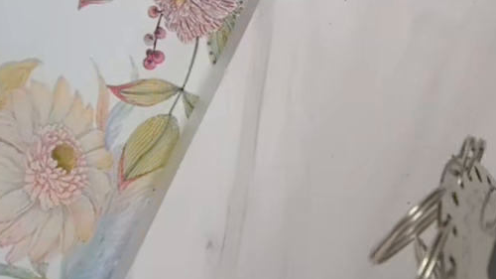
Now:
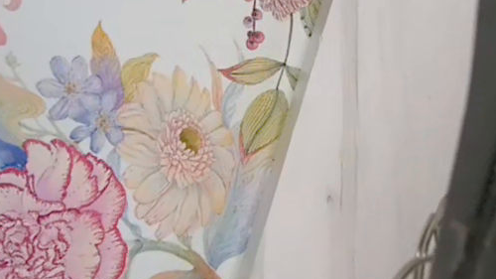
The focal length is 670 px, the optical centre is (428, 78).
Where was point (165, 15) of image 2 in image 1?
[56, 19]
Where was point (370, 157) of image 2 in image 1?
[260, 208]
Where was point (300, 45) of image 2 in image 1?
[202, 71]
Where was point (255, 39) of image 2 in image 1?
[154, 58]
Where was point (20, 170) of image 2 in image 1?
out of view
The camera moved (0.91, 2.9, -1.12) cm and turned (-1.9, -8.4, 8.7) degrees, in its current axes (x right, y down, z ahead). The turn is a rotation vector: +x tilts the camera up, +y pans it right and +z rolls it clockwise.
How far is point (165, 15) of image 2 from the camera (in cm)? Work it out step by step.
In image 1: (56, 19)
Lens distortion: small
With the camera's turn undone = (56, 19) rotated by (1.9, 8.4, -8.7) degrees = (169, 47)
Disparity in y = 47 − 15 = 32 px
Pixels from centre = 47 − 78 = -31 px
Depth = (focal length × move down − pixels from centre × move ahead) ÷ disparity = (670 × 2.9 − (-31) × (-1.12)) ÷ 32 = (1943 − 34.72) ÷ 32 = 1908.28 ÷ 32 = 59.6 cm
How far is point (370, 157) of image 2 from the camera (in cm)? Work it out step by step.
In image 1: (260, 208)
Lens distortion: small, but non-square pixels can throw off triangulation
Depth ≈ 54.7 cm
